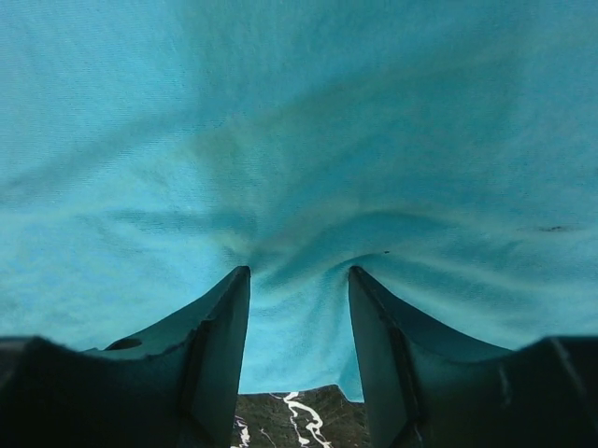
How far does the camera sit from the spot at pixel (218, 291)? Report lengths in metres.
Maybe 0.114 m.
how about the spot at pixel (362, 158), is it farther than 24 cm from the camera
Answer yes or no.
no
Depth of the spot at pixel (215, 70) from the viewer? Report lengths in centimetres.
The depth is 11.8 cm.
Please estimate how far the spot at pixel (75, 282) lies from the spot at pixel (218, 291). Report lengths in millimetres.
Just about 116 mm.
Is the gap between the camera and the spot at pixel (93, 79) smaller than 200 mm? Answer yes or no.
yes
